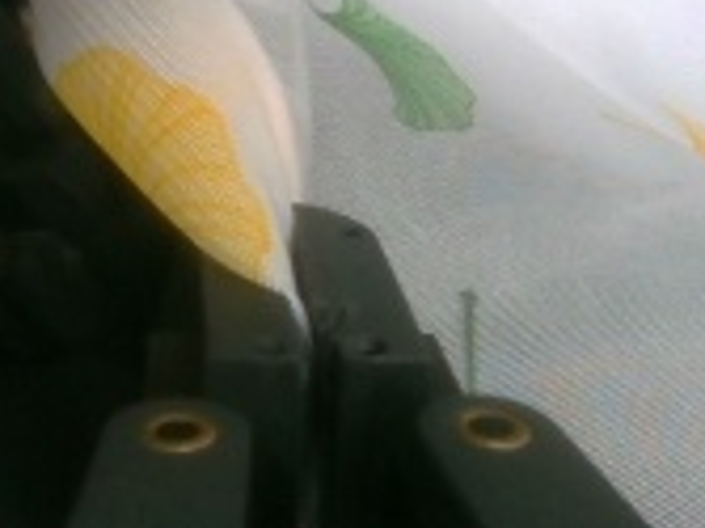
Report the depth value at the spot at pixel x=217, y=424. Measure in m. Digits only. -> 0.072
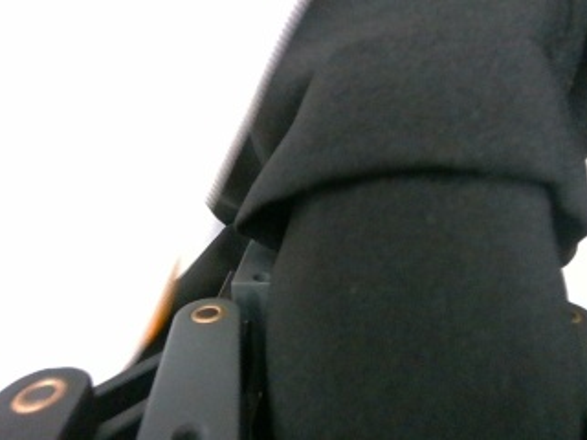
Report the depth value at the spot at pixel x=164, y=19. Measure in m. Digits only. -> 0.183
